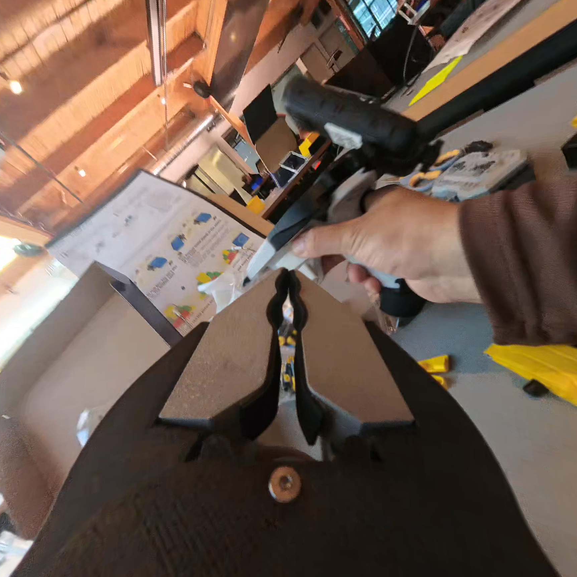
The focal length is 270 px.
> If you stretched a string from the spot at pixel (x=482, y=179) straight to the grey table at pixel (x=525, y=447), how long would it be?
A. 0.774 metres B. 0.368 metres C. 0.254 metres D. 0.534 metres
C
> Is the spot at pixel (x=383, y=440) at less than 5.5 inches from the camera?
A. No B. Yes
B
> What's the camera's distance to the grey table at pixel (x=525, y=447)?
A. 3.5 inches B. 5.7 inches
B
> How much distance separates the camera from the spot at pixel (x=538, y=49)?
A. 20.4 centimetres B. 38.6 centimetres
B
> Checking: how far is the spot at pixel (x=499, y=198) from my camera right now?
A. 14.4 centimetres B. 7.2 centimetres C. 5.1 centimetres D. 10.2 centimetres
A
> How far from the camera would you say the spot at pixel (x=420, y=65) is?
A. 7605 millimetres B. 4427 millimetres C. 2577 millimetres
C
